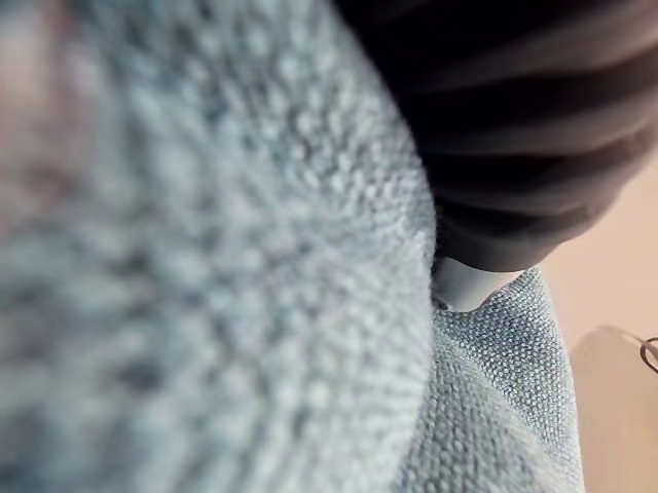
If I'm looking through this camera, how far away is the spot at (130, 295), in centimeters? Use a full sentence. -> The camera is separated from the spot at (130, 295) by 4.6 cm.
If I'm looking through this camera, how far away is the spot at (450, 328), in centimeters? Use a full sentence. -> The camera is separated from the spot at (450, 328) by 10.3 cm.
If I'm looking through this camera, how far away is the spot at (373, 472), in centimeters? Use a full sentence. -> The camera is separated from the spot at (373, 472) by 6.6 cm.
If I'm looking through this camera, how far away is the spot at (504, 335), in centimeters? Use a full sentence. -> The camera is separated from the spot at (504, 335) by 10.5 cm.
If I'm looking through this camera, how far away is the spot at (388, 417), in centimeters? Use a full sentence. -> The camera is separated from the spot at (388, 417) by 6.9 cm.
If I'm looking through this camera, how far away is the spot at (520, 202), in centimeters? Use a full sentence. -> The camera is separated from the spot at (520, 202) by 6.5 cm.
